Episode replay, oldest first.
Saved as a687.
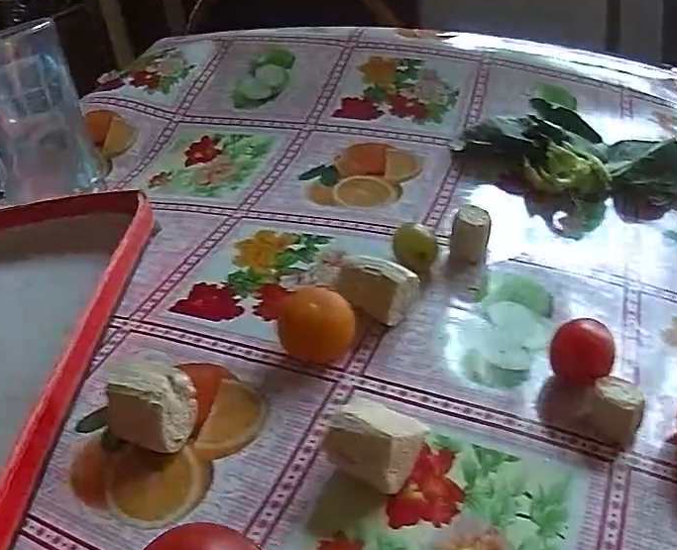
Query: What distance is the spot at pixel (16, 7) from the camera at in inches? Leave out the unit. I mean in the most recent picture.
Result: 52.2
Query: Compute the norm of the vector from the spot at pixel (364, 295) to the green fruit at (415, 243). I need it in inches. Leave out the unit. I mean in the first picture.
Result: 1.9
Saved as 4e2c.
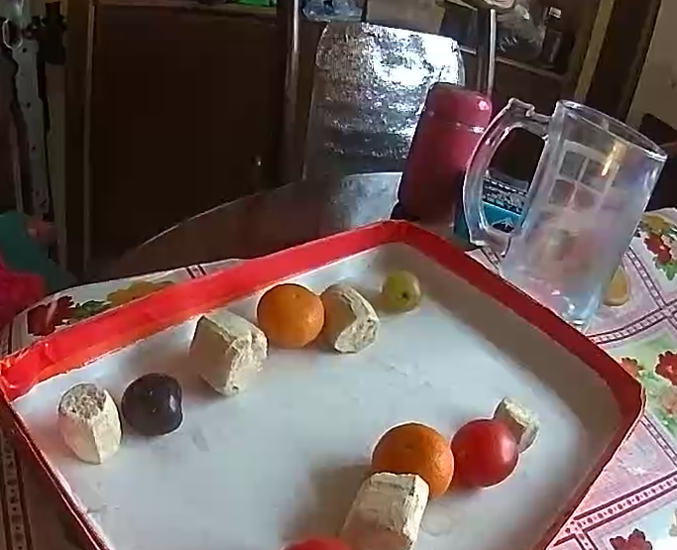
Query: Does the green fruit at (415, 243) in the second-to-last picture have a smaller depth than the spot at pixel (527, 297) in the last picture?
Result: Yes
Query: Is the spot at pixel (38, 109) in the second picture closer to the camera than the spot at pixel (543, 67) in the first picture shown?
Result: No
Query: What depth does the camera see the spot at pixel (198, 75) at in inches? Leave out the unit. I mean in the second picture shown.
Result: 46.7
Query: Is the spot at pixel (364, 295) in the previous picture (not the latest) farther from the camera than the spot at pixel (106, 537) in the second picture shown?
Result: Yes
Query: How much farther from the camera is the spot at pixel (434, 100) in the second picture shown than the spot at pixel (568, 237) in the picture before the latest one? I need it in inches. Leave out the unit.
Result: 8.6
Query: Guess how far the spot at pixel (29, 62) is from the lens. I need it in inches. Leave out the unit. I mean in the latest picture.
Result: 42.8
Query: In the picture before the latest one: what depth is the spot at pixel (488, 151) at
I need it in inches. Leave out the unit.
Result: 16.6
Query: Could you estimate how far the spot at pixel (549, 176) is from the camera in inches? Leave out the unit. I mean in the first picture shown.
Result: 14.8
